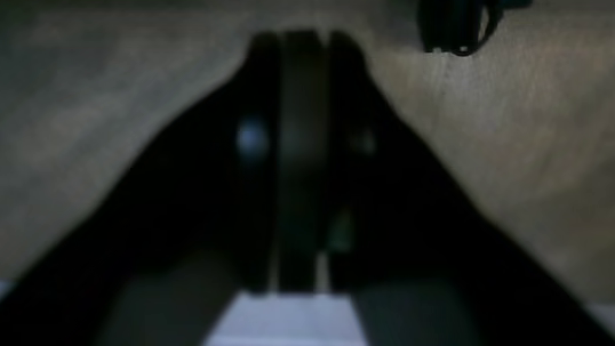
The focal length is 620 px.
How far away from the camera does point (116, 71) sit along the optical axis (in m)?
0.753

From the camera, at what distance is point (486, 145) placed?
32.56 inches

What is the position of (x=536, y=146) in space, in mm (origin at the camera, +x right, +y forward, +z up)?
(300, 826, 36)

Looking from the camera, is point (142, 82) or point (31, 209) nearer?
point (142, 82)

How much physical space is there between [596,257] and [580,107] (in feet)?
1.050

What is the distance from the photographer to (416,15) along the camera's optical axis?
0.665m

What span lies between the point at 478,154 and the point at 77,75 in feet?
1.737

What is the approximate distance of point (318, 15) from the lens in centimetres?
68.4

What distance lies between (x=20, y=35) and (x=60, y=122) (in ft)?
0.462

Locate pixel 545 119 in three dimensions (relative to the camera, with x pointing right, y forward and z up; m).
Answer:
(0.301, 0.793, 0.070)

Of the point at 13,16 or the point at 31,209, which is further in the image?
the point at 31,209

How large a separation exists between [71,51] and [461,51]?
0.455m

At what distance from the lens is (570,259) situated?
100.1 centimetres

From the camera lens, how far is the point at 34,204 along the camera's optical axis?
95.0 centimetres

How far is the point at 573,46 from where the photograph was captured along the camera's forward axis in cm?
70.9

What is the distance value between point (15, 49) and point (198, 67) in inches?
8.78

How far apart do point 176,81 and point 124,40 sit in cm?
8.2

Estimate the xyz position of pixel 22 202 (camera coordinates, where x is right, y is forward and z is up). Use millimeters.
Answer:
(-437, 946, -44)

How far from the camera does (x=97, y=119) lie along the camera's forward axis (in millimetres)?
814

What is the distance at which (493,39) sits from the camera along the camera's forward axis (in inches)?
27.84
